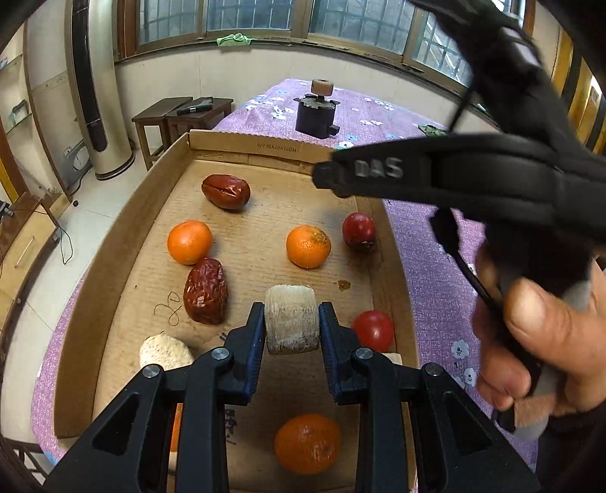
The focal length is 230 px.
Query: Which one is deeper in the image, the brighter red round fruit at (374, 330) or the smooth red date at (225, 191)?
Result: the smooth red date
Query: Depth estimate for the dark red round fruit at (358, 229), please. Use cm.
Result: 18.4 centimeters
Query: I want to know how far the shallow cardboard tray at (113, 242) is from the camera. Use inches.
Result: 5.1 inches
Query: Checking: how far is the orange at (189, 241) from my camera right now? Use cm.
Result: 14.5 centimeters
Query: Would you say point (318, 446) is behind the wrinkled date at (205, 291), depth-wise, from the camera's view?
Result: no
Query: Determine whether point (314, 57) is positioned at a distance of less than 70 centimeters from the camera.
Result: no
